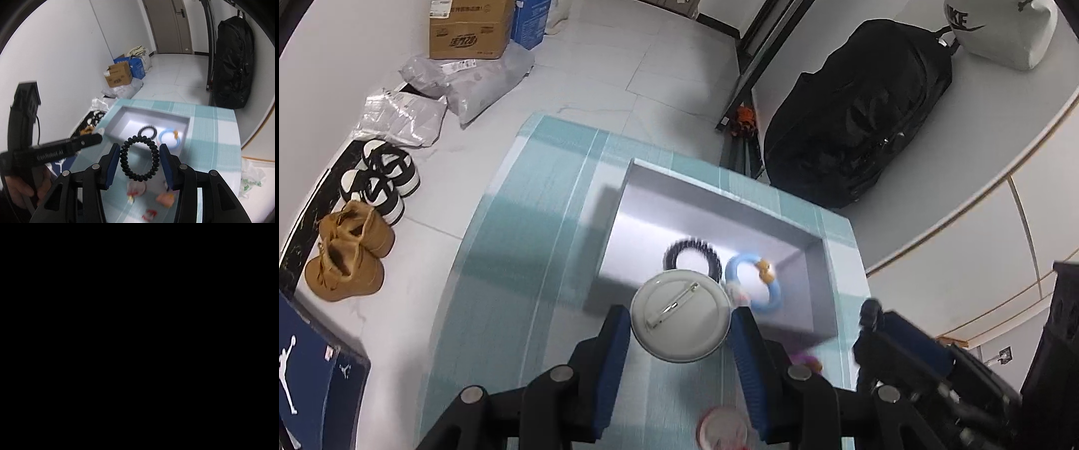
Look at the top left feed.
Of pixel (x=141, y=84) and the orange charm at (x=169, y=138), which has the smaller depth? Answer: the orange charm at (x=169, y=138)
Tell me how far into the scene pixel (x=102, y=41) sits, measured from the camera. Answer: 95.8 centimeters
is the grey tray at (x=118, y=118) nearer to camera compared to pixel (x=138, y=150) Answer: nope
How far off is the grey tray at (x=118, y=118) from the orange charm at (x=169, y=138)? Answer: 14.4 centimeters
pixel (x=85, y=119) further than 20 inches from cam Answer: yep
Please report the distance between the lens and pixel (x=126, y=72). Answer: 102.7 centimeters
